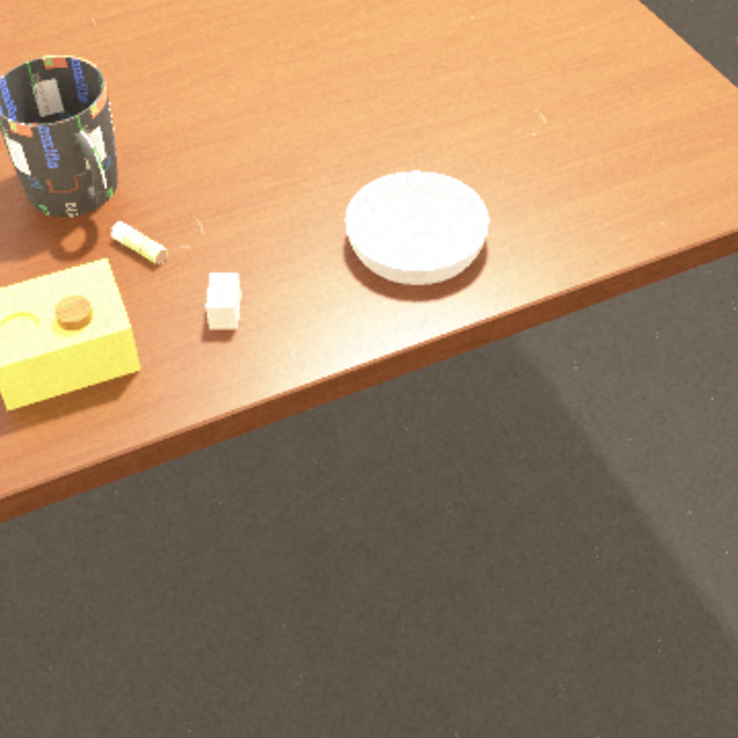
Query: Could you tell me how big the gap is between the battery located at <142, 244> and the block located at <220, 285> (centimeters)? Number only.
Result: 5.5
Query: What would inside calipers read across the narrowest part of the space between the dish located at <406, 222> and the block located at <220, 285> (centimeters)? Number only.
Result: 9.1
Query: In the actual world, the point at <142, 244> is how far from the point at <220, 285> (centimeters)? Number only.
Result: 8.7
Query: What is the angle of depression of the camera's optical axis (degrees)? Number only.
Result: 51
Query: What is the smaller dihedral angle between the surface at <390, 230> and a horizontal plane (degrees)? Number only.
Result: 0
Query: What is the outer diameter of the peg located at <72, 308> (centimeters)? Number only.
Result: 2.6
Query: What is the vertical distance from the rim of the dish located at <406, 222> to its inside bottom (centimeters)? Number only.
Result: 2.1
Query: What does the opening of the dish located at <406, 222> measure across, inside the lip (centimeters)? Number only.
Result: 10.6
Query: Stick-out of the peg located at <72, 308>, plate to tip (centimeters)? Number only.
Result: 0.9
